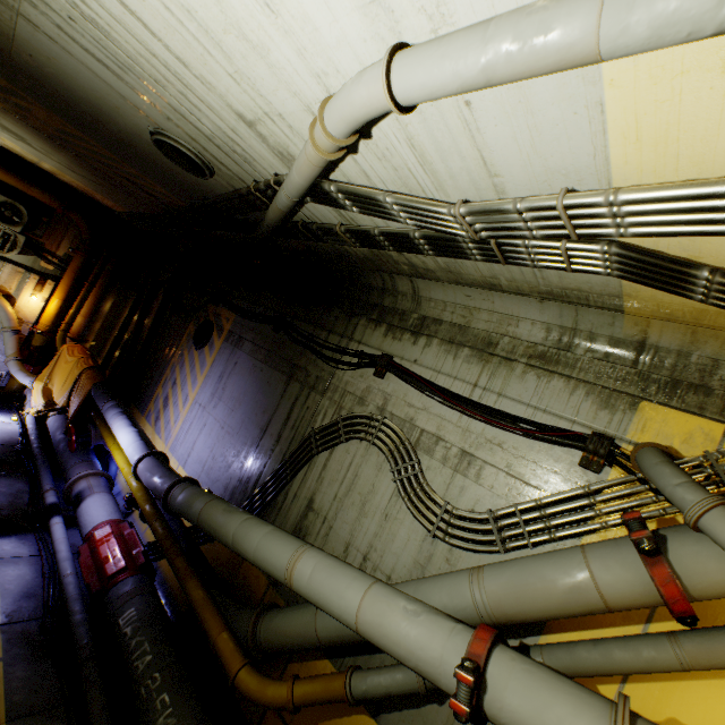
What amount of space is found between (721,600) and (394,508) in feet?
10.3

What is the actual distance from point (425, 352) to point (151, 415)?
26.9ft

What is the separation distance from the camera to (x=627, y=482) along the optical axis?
3.48 metres

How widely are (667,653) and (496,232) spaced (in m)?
3.53

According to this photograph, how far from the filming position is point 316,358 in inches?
265

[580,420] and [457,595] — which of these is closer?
[457,595]

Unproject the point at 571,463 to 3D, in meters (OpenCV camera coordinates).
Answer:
(2.22, 1.08, 3.86)

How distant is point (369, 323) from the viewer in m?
6.22

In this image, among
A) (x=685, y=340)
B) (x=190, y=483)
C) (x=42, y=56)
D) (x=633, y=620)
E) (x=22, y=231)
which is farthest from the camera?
(x=22, y=231)

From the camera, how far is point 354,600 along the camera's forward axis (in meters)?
3.50

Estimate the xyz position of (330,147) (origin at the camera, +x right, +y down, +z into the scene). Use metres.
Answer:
(-0.24, -1.62, 2.73)

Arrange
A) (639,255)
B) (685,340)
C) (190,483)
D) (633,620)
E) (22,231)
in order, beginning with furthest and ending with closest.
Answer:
(22,231) → (190,483) → (685,340) → (633,620) → (639,255)

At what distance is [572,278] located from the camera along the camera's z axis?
11.4 ft

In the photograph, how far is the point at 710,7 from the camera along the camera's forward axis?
3.66 ft

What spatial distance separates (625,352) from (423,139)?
3071 mm

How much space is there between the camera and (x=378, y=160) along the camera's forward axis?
10.1 feet

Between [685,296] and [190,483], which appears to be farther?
[190,483]

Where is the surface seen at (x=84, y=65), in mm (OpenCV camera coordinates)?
(-2932, -3135, 3822)

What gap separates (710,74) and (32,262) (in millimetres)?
16387

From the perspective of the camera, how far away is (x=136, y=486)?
6941 mm

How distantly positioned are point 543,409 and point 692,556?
1818 millimetres

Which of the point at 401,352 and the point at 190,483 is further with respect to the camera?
the point at 190,483

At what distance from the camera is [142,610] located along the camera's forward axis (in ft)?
18.4
